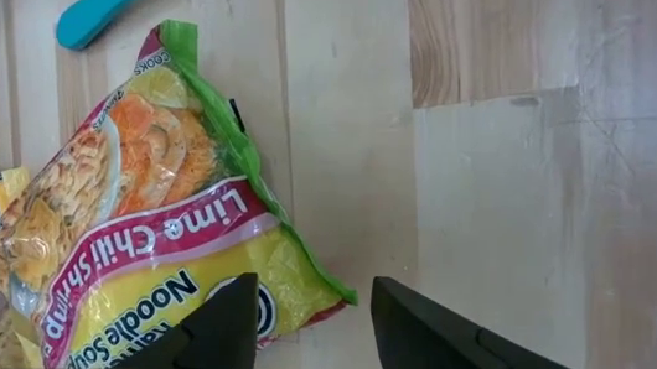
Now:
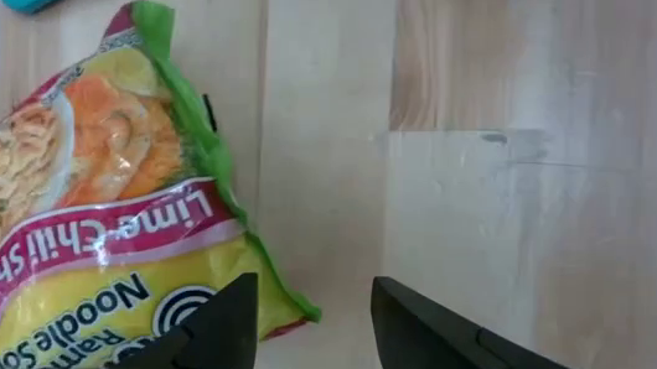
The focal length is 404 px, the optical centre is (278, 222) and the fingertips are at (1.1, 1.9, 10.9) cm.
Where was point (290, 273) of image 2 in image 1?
[328, 258]
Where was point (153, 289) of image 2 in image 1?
[199, 283]
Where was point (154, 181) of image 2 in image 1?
[192, 185]
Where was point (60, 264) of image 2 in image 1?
[119, 267]
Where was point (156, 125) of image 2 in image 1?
[190, 133]
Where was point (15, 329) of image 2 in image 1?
[90, 327]
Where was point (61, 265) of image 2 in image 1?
[120, 268]
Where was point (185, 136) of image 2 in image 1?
[217, 140]
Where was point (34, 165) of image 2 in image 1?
[91, 182]
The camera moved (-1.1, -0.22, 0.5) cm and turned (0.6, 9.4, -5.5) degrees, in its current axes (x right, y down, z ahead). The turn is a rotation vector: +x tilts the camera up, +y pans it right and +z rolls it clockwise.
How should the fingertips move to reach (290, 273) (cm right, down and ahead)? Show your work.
Match in image 1: (328, 258)
Lens distortion: small
Without the rotation = (328, 258) rotated by (-0.6, -9.4, 5.5) degrees = (258, 263)
Shift in x = 258 - 290 = -32 px
Pixels from centre = 258 - 278 = -20 px
Depth = (focal length · move right - pixels from centre · move ahead) / shift = (404 · (-1.1) - (-20) · 0.5) / (-32) = (-444.4 - (-10)) / (-32) = -434.4 / (-32) = 13.6 cm
Right of the camera = (x - centre x) · depth / focal length = (290 - 278) · 13.6 / 404 = 0.4 cm
Down from the camera = (y - centre y) · depth / focal length = (273 - 222) · 13.6 / 404 = 1.7 cm
From the fingertips = (right, down, depth) - fingertips = (0.4, 1.7, 13.6) - (1.1, 1.9, 10.9) = (-0.7, -0.2, 2.7) cm
Between the fingers? no
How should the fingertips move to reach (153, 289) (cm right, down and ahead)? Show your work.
Match in image 1: (199, 283)
Lens distortion: small
Without the rotation = (199, 283) rotated by (-0.6, -9.4, 5.5) degrees = (121, 279)
Shift in x = 121 - 153 = -32 px
Pixels from centre = 121 - 278 = -157 px
Depth = (focal length · move right - pixels from centre · move ahead) / shift = (404 · (-1.1) - (-157) · 0.5) / (-32) = (-444.4 - (-78.5)) / (-32) = -365.9 / (-32) = 11.4 cm
Right of the camera = (x - centre x) · depth / focal length = (153 - 278) · 11.4 / 404 = -3.5 cm
Down from the camera = (y - centre y) · depth / focal length = (289 - 222) · 11.4 / 404 = 1.9 cm
From the fingertips = (right, down, depth) - fingertips = (-3.5, 1.9, 11.4) - (1.1, 1.9, 10.9) = (-4.6, 0.0, 0.5) cm
Between the fingers? maybe
